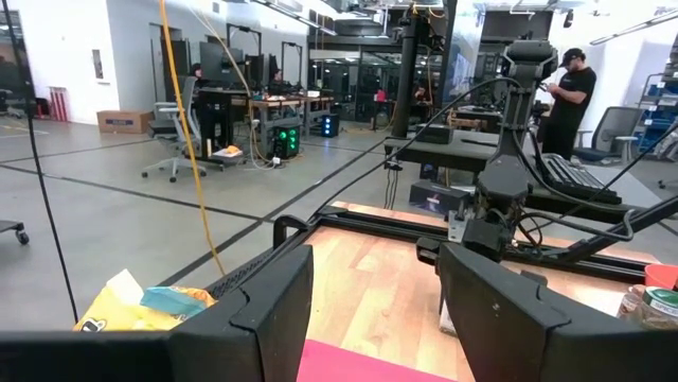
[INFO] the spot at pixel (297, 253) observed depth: 10 cm
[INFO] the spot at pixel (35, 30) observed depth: 577 cm
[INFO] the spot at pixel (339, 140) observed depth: 639 cm
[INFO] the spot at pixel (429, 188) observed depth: 352 cm
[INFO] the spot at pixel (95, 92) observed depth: 589 cm
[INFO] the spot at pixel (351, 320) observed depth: 48 cm
